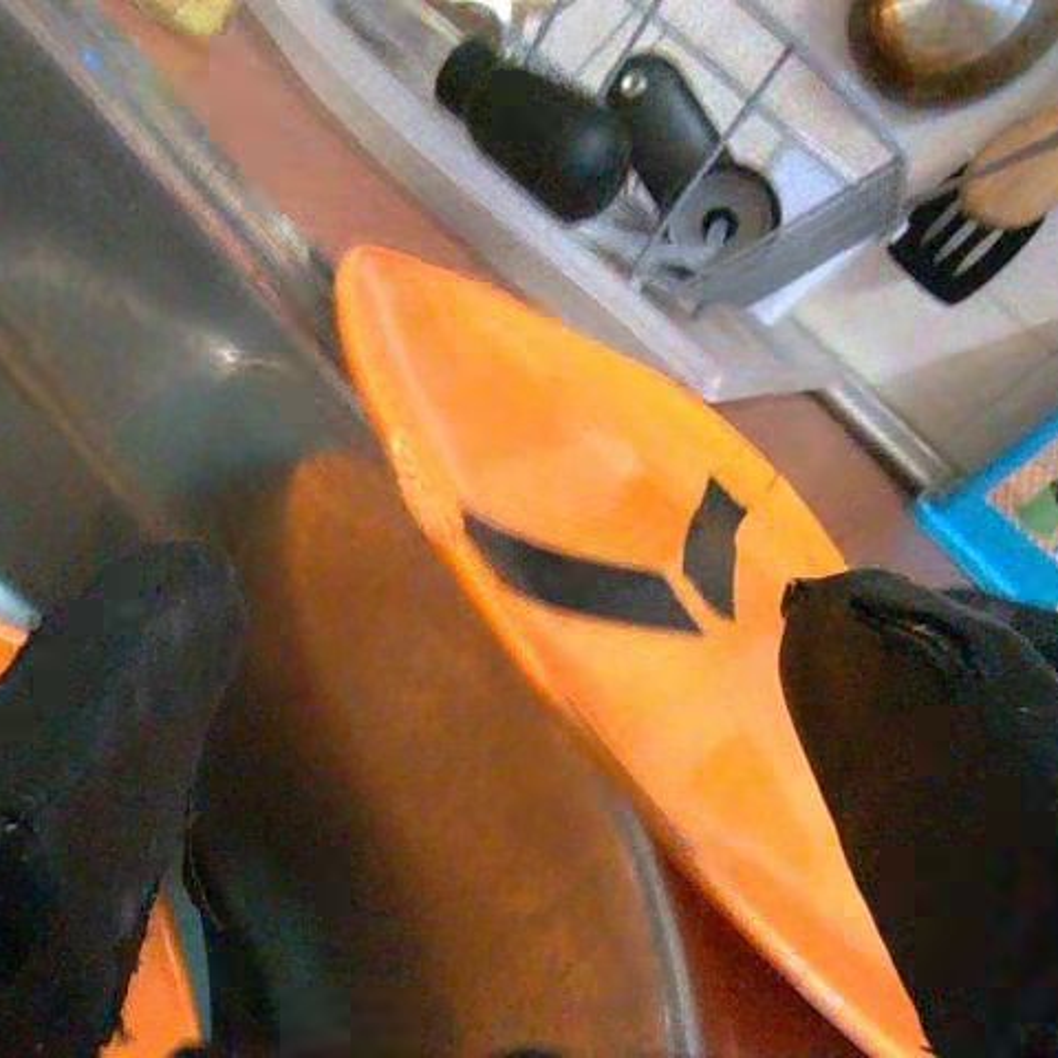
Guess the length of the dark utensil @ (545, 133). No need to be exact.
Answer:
8cm.
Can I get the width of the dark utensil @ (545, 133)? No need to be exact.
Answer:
4cm.
